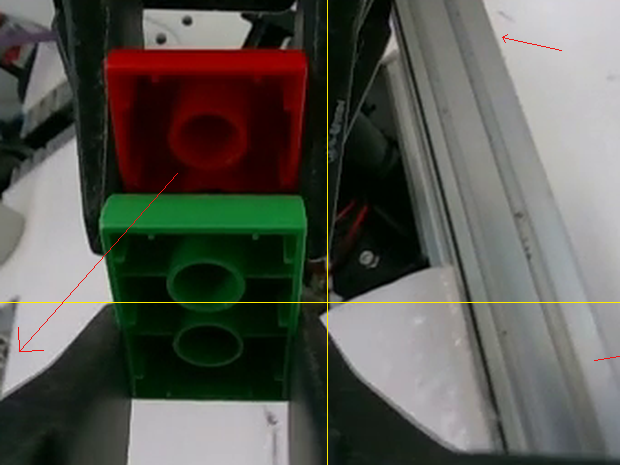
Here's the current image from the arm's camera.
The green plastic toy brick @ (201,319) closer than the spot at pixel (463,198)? Yes.
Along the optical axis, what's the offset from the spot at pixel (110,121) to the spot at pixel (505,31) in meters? 0.408 metres.
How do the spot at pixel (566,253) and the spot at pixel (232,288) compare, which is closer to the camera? The spot at pixel (232,288).
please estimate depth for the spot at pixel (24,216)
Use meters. 0.882 metres.
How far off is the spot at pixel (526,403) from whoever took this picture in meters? 0.400 metres.
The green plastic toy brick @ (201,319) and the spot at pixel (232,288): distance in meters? 0.010 metres.
